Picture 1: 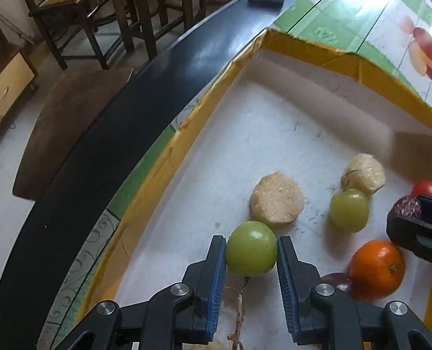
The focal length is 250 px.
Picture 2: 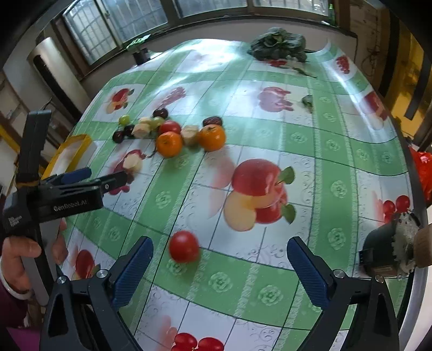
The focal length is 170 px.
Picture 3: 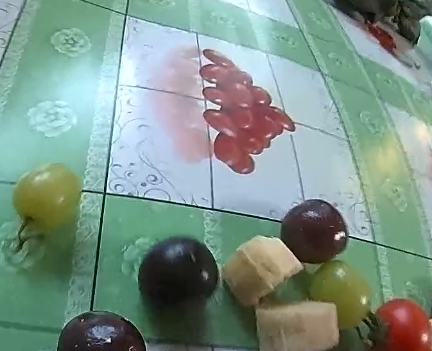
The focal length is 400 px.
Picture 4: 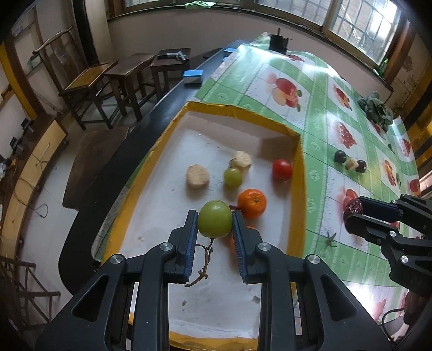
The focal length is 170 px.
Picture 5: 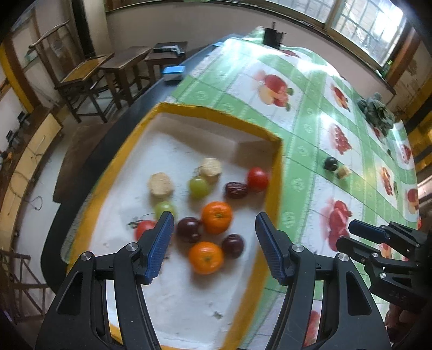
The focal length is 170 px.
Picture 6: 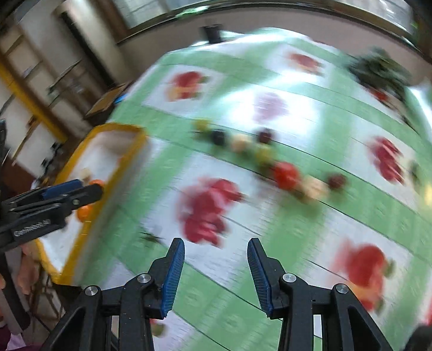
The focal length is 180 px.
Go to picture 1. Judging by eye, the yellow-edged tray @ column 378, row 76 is fourteen centimetres from the camera.
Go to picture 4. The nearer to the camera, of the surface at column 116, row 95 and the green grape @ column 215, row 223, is the green grape @ column 215, row 223.
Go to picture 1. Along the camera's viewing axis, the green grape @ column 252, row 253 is eleven centimetres out.
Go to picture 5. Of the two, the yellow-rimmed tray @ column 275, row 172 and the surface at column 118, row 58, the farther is the surface at column 118, row 58.
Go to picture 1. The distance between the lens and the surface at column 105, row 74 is fifty-six centimetres.
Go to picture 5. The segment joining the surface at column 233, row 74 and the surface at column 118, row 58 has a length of one hundred eighteen centimetres.
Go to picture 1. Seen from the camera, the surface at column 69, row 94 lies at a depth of fifty-five centimetres.
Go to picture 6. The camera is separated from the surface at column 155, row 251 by twenty-one centimetres.
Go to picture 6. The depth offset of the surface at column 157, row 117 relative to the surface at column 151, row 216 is twelve centimetres.
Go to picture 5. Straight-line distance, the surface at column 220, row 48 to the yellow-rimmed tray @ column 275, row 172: thirty centimetres.
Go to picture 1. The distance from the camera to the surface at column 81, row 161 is sixteen centimetres.
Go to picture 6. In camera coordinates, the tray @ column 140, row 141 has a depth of twenty-eight centimetres.
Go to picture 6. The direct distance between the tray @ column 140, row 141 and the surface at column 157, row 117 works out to ten centimetres.
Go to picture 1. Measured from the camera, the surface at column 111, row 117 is seventeen centimetres away.
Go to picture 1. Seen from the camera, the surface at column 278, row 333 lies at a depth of eleven centimetres.
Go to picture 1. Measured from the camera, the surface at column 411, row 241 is ten centimetres away.
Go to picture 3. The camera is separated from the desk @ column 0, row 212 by fourteen centimetres.
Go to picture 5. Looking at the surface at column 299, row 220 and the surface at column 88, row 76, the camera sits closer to the surface at column 299, row 220.
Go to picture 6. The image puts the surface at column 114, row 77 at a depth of one hundred forty-seven centimetres.
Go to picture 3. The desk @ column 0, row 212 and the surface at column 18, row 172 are two centimetres apart.
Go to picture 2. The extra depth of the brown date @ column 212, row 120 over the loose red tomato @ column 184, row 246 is eight centimetres.
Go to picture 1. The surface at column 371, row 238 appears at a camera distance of fourteen centimetres.
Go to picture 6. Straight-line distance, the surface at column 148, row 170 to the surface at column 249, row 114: nineteen centimetres.
